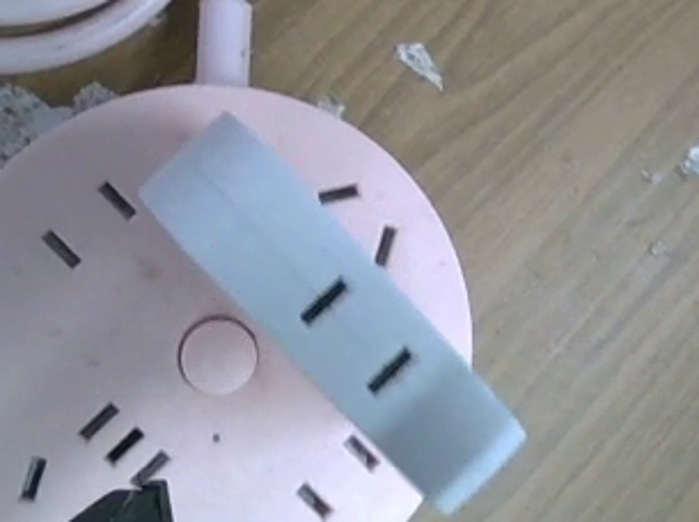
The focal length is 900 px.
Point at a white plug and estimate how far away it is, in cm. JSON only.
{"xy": [230, 200], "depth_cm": 11.1}
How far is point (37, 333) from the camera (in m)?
0.15
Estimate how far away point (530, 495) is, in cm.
21.7
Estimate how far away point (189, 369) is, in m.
0.16
